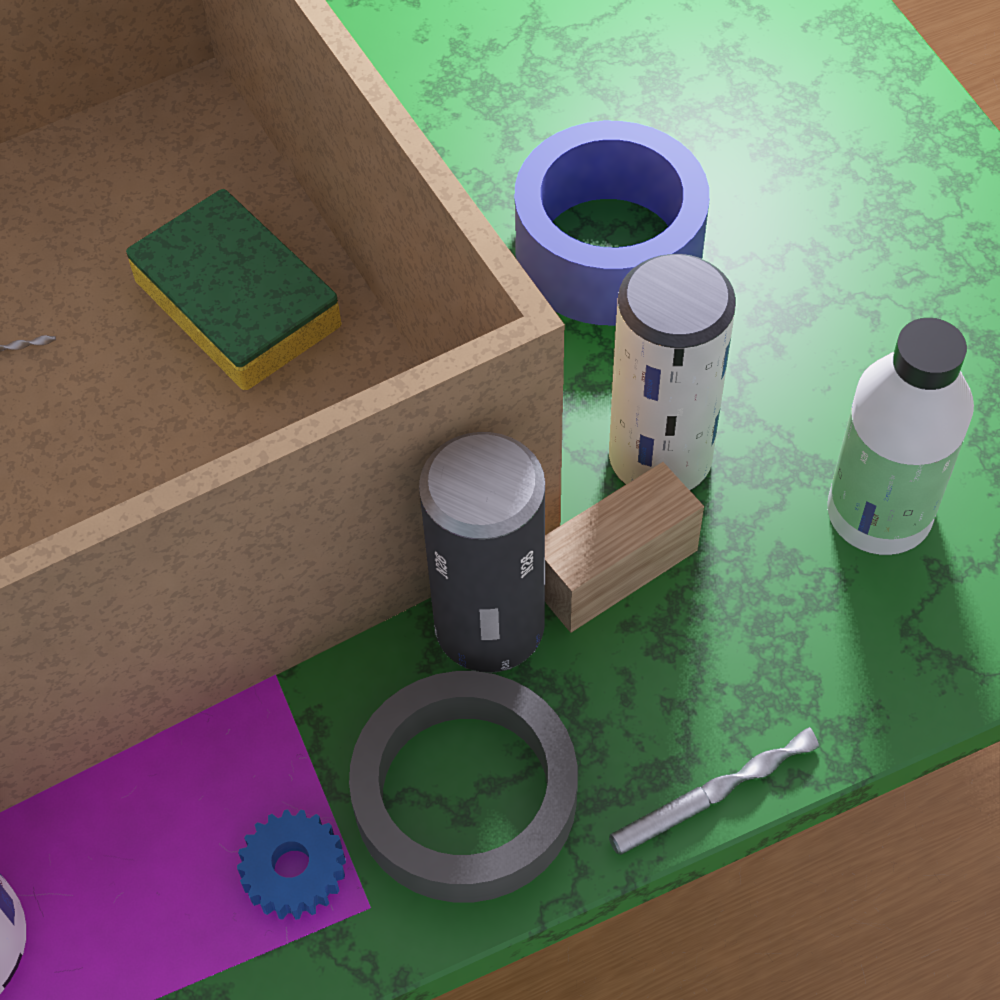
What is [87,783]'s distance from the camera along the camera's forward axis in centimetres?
81.2

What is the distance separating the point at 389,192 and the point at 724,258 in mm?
219

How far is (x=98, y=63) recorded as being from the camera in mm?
1012

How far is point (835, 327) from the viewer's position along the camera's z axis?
94.2 centimetres

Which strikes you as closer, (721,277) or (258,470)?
(258,470)

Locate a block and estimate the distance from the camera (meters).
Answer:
(620, 545), 0.825 meters

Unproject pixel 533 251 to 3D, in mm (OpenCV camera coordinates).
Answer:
(18, -131, 927)

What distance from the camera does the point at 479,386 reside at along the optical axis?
29.00 inches

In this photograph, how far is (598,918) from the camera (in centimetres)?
79.4

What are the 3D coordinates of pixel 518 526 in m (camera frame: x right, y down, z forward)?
(0.008, 0.011, 0.729)

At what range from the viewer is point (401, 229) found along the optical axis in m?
0.848

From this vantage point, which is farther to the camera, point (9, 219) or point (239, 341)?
point (9, 219)

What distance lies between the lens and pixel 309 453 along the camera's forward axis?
2.329 feet

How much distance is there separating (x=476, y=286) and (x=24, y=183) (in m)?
0.355

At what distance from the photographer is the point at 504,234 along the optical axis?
38.60 inches

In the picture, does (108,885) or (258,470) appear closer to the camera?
(258,470)

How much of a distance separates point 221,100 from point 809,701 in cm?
49.8

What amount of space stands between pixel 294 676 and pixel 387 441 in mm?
160
